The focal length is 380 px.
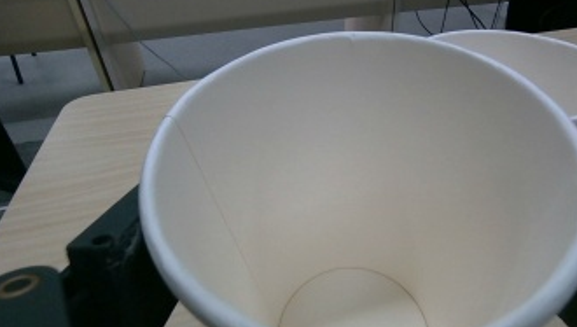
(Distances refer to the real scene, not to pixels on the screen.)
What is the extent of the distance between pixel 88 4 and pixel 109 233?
159.5 cm

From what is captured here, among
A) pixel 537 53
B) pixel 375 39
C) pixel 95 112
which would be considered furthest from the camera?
pixel 95 112

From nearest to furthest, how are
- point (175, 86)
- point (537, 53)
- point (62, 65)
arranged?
point (537, 53), point (175, 86), point (62, 65)

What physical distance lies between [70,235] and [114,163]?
73 mm

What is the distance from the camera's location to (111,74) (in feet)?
5.010

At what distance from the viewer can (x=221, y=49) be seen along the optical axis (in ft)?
7.447

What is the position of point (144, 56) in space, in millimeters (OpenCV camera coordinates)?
(-799, -597, 2181)

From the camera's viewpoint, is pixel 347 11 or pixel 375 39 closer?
pixel 375 39

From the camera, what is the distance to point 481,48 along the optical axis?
186 millimetres

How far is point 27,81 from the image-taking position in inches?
80.24

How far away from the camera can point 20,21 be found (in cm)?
141.0

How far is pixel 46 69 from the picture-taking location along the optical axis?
84.98 inches

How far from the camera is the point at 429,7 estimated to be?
1647 mm

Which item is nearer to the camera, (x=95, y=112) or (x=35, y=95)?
(x=95, y=112)

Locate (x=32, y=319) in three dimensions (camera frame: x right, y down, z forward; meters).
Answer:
(-0.035, 0.022, 0.056)

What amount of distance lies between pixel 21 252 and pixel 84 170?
7.9 cm

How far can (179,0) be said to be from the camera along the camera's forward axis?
1472mm

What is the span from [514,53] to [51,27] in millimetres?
1638

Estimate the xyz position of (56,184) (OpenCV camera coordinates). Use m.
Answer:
(-0.167, 0.015, 0.290)

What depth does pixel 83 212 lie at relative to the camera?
0.864 ft

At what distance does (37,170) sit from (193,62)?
1940 millimetres

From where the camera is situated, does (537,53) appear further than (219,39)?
No
